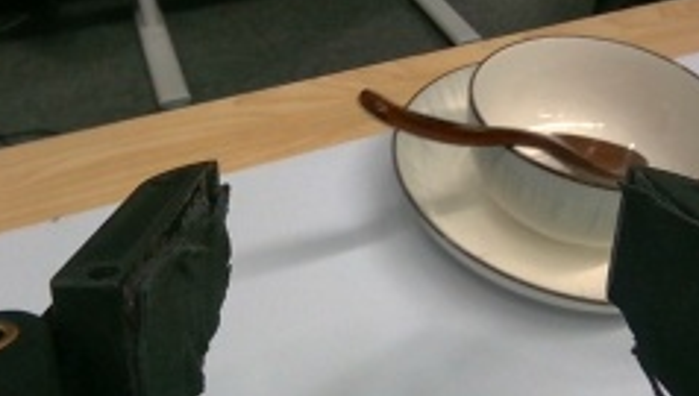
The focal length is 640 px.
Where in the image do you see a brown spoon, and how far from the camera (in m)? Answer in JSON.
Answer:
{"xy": [474, 133], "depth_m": 0.243}

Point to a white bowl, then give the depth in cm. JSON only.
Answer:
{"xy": [600, 112], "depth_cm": 31.8}

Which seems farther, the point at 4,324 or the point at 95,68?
the point at 95,68

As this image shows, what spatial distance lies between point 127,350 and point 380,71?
1.338 feet

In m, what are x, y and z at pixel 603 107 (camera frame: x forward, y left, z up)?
(0.317, -0.128, 0.046)

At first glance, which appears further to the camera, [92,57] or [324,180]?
[92,57]

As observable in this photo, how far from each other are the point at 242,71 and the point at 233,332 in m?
1.356

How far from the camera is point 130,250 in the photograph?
0.075 meters

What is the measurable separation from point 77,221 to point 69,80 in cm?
135.0

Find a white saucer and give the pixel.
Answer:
[444,212]

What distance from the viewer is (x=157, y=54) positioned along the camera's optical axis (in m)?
1.534

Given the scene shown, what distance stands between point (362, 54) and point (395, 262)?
1.386m

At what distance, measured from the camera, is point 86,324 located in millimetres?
70

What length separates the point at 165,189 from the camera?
9.3 cm

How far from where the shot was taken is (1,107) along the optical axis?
144.7cm

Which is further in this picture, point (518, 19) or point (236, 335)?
point (518, 19)

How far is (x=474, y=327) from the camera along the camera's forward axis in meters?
0.278

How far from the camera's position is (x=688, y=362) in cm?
8.4

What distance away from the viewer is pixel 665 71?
302 mm

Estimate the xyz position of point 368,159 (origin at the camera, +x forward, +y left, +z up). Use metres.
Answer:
(0.357, -0.011, 0.021)
